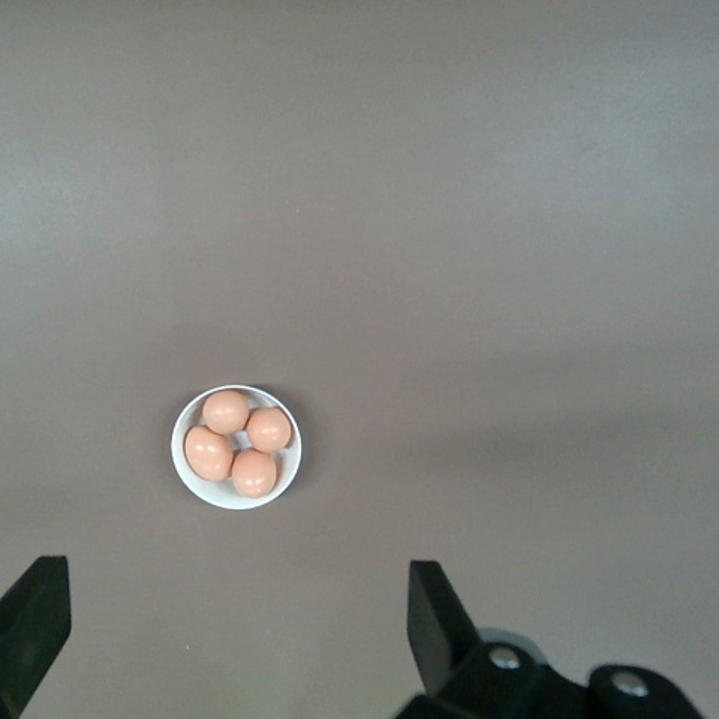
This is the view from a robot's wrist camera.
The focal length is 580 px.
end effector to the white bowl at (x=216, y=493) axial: 372mm
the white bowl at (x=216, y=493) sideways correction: left 47mm
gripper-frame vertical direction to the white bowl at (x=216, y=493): down
